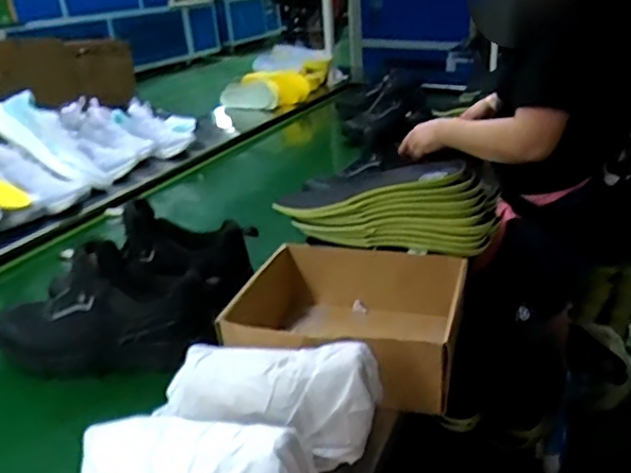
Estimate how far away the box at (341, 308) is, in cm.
77.2
